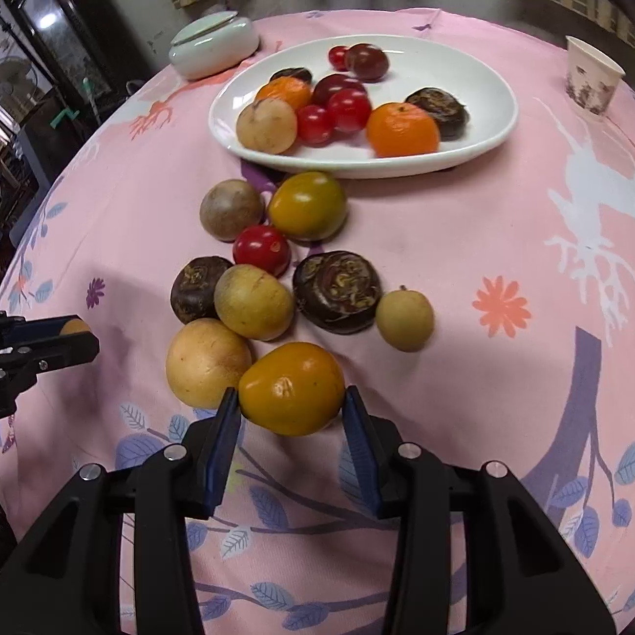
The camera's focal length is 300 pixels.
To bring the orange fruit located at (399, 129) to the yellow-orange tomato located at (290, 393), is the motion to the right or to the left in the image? Left
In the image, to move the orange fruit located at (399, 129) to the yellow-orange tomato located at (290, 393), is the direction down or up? Down
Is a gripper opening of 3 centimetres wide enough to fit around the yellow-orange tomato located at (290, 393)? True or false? False
